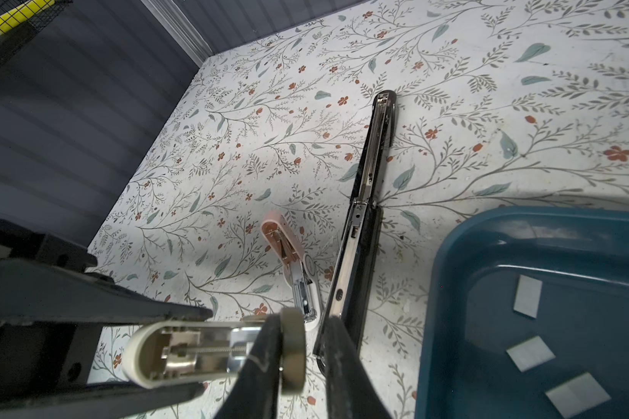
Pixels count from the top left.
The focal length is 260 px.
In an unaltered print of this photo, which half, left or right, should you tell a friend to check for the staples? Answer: Right
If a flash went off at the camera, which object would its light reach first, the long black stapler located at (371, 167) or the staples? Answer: The staples
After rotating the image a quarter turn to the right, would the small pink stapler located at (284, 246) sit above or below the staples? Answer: Above
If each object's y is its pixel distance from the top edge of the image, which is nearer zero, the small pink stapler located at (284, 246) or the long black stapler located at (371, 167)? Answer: The long black stapler
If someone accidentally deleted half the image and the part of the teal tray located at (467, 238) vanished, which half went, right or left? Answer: Right
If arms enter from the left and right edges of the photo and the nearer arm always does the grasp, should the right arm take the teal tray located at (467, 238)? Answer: Yes
